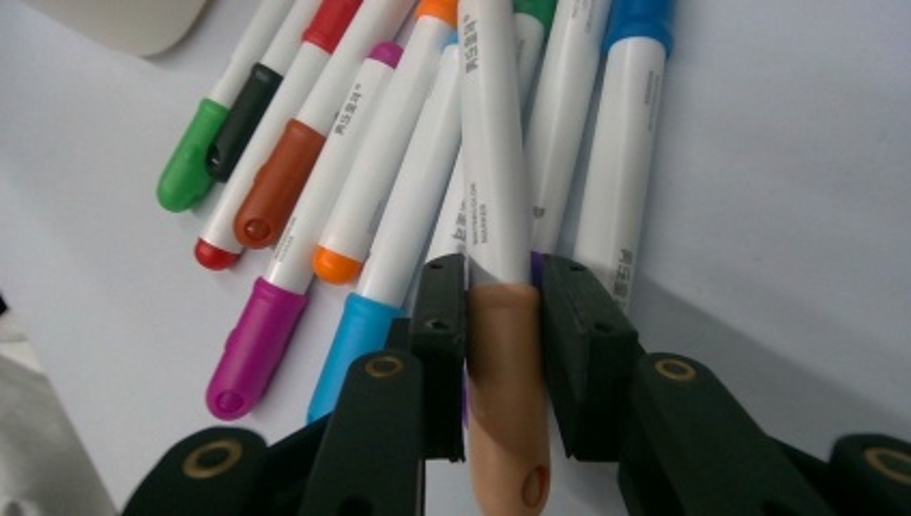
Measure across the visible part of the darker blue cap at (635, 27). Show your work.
True span ≈ 1.7 cm
Opposite edges: (606, 27), (671, 27)
Span in the image = 671 - 606 = 65 px
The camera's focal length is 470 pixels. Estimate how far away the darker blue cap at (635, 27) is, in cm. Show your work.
Distance from the camera = focal length · true span / span in the image = 470 · 1.7 / 65 = 12.3 cm
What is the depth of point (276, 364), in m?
0.166
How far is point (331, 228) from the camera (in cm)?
15.4
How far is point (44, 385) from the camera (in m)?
0.317
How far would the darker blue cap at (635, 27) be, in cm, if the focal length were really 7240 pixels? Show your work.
Distance from the camera = focal length · true span / span in the image = 7240 · 1.7 / 65 = 189.4 cm
